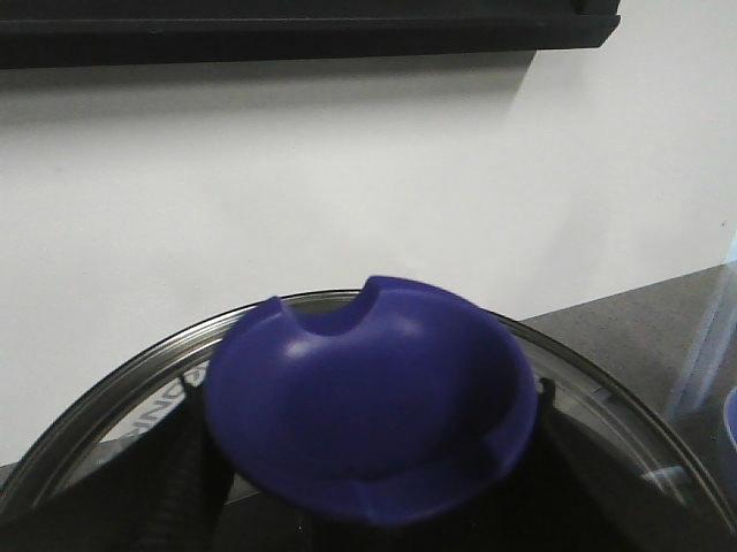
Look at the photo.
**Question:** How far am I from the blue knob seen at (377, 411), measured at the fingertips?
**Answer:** That's about 1.2 centimeters.

